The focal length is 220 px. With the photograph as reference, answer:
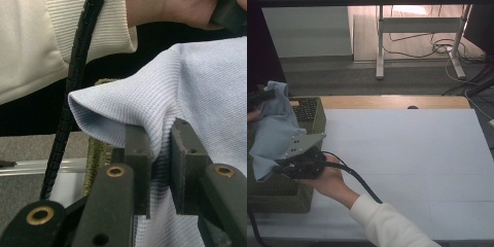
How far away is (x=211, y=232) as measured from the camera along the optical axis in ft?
0.220

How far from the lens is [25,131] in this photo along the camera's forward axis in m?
1.173

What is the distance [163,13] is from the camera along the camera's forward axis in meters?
0.170

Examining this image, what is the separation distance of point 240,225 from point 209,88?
9.9cm

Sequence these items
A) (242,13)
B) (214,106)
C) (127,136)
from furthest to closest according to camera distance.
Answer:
(242,13) → (214,106) → (127,136)

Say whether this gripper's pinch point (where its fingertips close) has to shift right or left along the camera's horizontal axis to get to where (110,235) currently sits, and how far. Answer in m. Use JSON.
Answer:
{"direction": "left", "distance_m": 0.018}

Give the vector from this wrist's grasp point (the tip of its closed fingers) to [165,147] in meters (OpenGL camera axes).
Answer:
(0.003, -0.004, 0.017)

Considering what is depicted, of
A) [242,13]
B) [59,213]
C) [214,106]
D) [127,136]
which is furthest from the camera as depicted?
[242,13]

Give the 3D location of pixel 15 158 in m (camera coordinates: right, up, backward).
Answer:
(-0.597, -0.198, -1.274)

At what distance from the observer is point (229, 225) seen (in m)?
0.053

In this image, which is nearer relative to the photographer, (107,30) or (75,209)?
(75,209)

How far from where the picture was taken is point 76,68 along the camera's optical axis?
0.169 metres

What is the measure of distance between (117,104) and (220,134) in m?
0.069

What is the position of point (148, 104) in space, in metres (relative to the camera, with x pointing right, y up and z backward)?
(0.011, 0.008, -0.095)

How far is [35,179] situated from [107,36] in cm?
113.5

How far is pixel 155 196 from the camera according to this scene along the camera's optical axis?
3.66 inches

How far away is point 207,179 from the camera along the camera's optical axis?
0.222 ft

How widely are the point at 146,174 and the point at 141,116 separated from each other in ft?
0.088

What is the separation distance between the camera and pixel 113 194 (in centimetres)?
6.1

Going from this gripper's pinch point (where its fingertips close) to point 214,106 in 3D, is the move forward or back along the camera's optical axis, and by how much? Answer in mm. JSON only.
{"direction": "forward", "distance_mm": 20}

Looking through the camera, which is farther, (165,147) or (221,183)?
(165,147)

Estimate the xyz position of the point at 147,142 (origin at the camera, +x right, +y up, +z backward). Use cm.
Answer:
(0.9, -0.7, -8.5)

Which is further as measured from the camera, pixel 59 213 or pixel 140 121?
pixel 140 121

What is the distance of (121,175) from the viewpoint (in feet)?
0.226

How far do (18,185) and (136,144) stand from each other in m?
1.209

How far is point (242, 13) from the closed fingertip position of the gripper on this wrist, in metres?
0.118

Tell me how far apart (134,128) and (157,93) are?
0.020m
